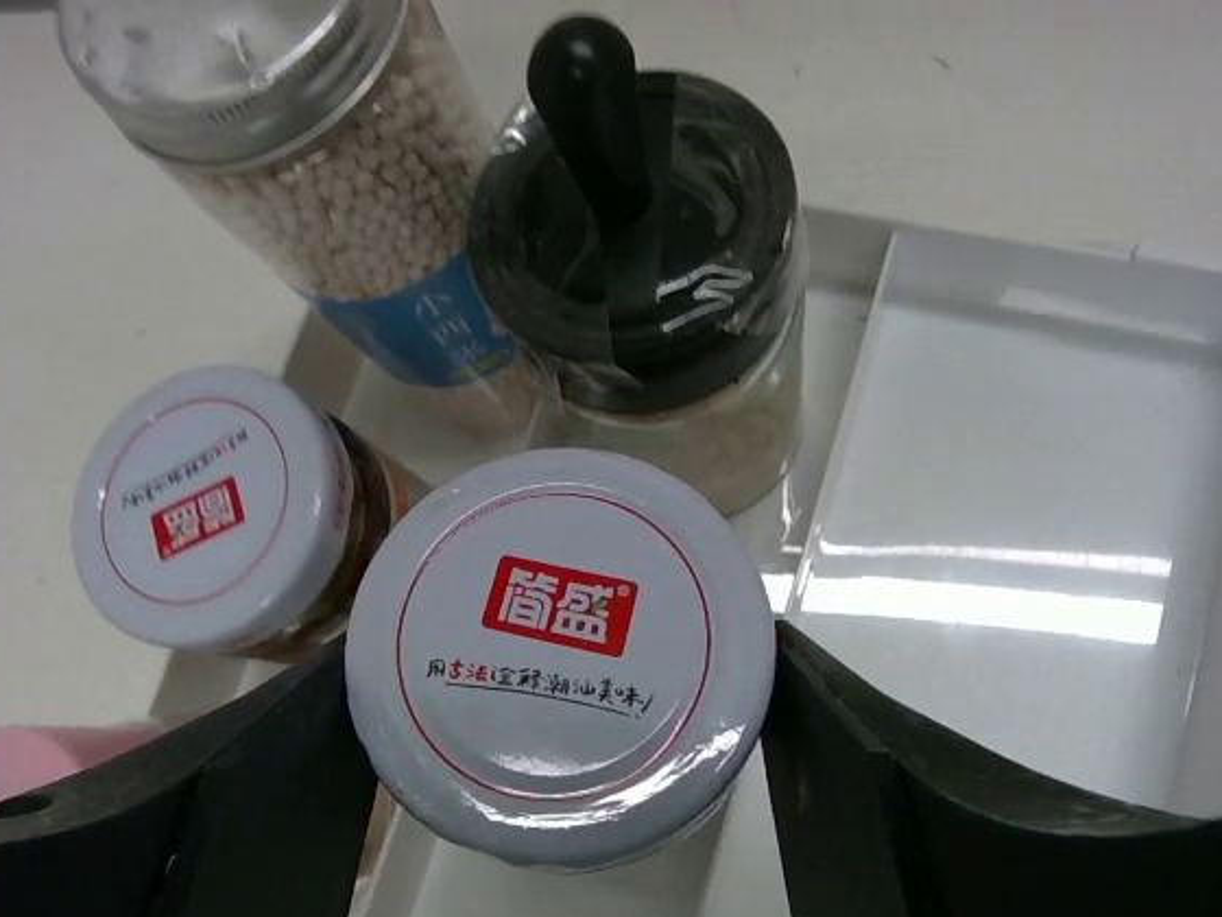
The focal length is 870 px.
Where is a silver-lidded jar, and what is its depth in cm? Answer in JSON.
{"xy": [557, 645], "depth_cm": 11.8}
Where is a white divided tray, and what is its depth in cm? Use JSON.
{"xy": [1037, 459], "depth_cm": 23.7}
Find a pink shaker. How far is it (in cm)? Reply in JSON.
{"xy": [14, 767], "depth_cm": 15.9}
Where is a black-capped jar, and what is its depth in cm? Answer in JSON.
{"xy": [655, 243], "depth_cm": 15.3}
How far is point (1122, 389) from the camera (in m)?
0.236
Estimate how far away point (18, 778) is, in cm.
15.9
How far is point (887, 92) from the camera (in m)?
0.279
